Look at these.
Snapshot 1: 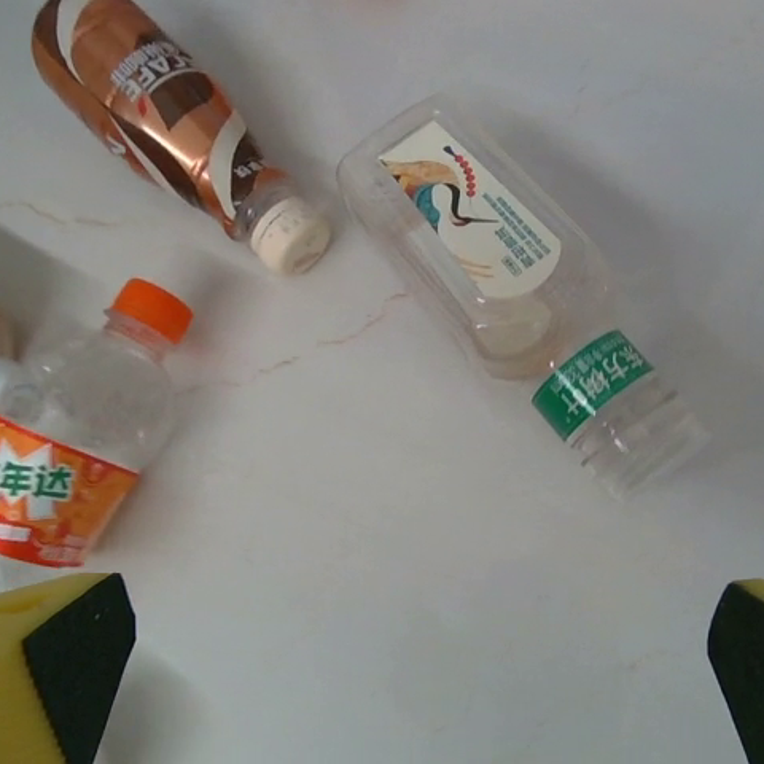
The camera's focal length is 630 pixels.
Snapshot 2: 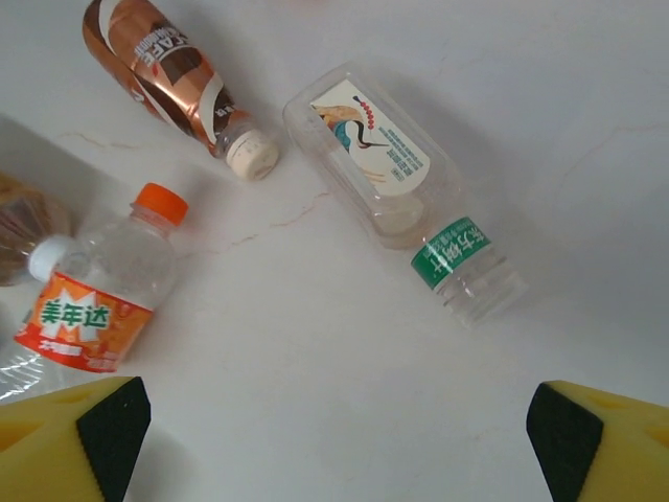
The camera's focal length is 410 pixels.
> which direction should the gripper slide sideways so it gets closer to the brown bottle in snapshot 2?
left
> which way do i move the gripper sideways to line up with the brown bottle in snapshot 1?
left
